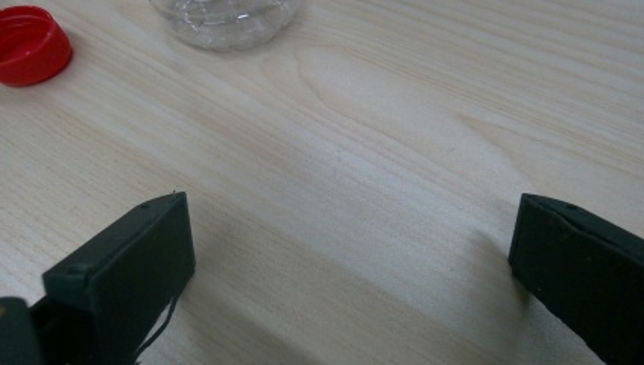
[request] Work out how far point 523,52 is from the camera's viewpoint.
[reply] 14 cm
[request] Check if the bottle at 224,19 is closer to camera than point 101,216.
[reply] No
[request] what is distance of point 451,248 to the camera
[reply] 10 cm
[request] Range to point 234,134?
[reply] 12 cm
[request] the camera and point 91,142 less than 20 cm apart?
[reply] Yes
[request] Camera-to-point 210,224 range?
[reply] 10 cm
[request] Does the gap between the lens and point 307,265 exceed 7.1 cm?
[reply] Yes
